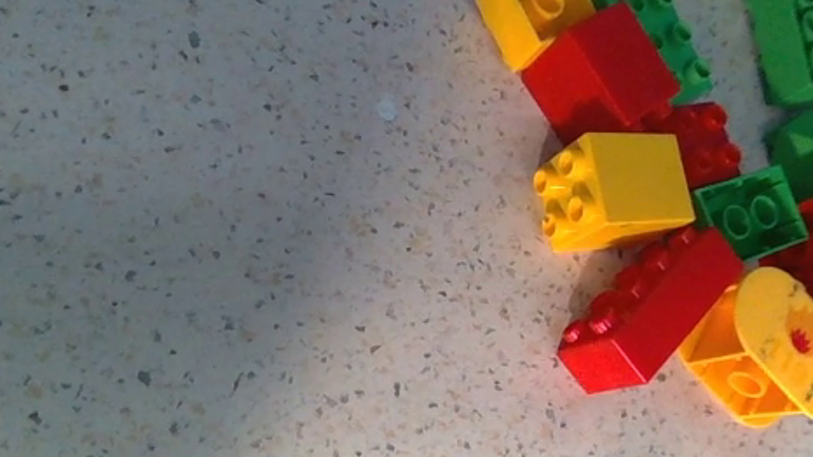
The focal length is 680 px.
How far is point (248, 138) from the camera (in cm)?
20.8
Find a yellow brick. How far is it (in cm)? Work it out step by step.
Pixel: (613, 189)
Opposite edges: (543, 203), (682, 172)
Size in the image = √((682 − 543)² + (203 − 172)²) = 142 px
True size ≈ 4.8 cm
Distance = focal length × true size / size in the image = 680 × 4.8 / 142 = 23.0 cm
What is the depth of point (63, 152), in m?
0.187
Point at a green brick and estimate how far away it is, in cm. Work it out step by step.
Pixel: (752, 210)
Opposite edges: (736, 178), (762, 256)
Size in the image = √((762 − 736)² + (256 − 178)²) = 82 px
True size ≈ 3.1 cm
Distance = focal length × true size / size in the image = 680 × 3.1 / 82 = 25.7 cm
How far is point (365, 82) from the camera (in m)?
0.228
